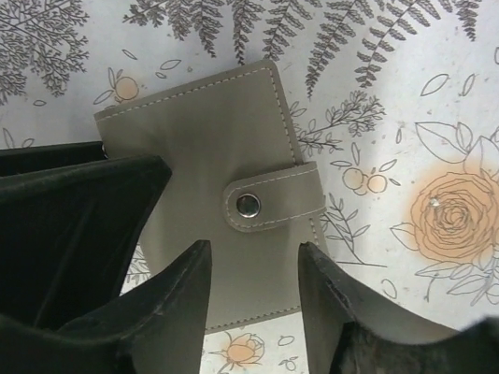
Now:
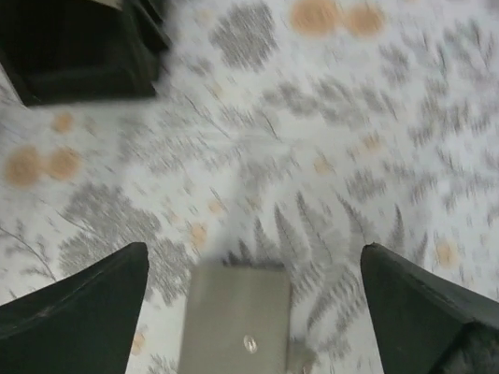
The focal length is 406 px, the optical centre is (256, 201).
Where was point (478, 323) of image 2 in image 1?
on the gripper
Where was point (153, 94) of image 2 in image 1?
out of view
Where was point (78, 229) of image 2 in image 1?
out of view
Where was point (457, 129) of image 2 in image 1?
out of view
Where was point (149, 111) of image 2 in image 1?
out of view
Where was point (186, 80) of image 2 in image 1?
out of view
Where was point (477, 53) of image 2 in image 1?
out of view
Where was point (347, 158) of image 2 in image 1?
out of view
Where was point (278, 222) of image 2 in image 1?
out of view
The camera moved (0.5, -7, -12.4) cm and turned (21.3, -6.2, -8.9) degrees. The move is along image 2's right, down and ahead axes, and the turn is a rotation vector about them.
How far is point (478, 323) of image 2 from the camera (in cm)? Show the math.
Match in image 1: it moves with the camera, so can't triangulate
Estimated depth ≈ 7.4 cm
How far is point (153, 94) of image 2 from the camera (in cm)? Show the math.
Match in image 1: out of view, so can't triangulate
Estimated depth ≈ 31.6 cm
